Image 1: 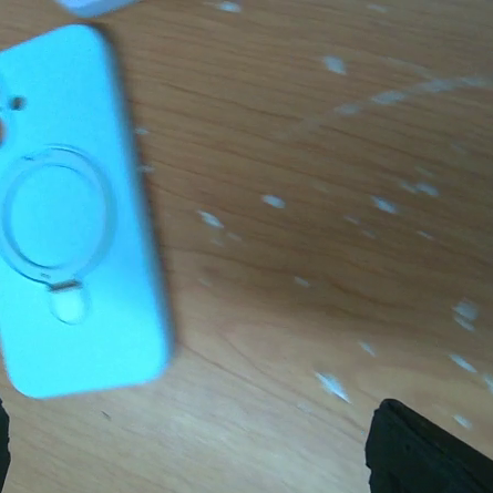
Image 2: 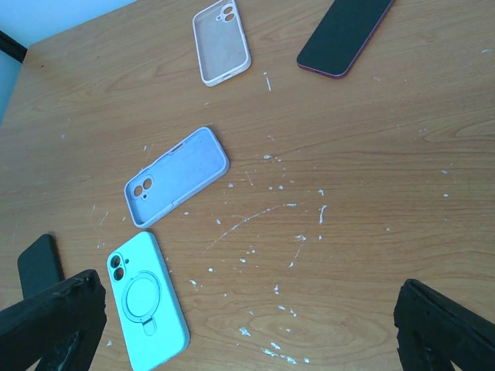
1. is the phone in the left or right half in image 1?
left
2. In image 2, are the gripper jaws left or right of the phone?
left
